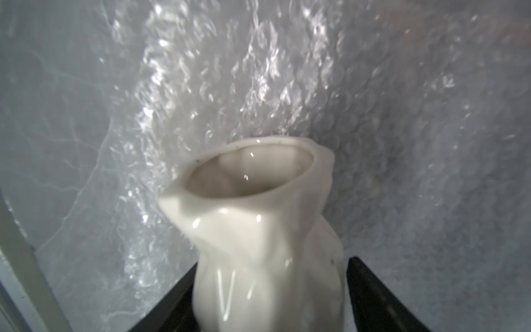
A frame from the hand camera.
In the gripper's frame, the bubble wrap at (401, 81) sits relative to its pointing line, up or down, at 8 centimeters up.
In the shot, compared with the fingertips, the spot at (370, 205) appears higher.
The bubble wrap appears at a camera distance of 9 centimeters.
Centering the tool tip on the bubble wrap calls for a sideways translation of 6 centimeters right.
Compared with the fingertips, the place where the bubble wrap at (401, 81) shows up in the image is higher.
